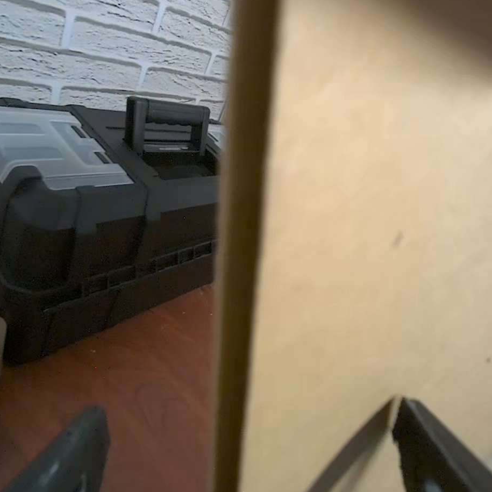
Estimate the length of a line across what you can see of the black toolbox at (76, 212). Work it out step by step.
True size ≈ 23.8 cm
Edges: (75, 105), (78, 339)
Size in the image = sqrt((78 - 75)^2 + (339 - 105)^2) = 234 px
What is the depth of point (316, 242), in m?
0.060
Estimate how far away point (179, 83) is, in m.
0.685
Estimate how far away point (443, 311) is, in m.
0.099
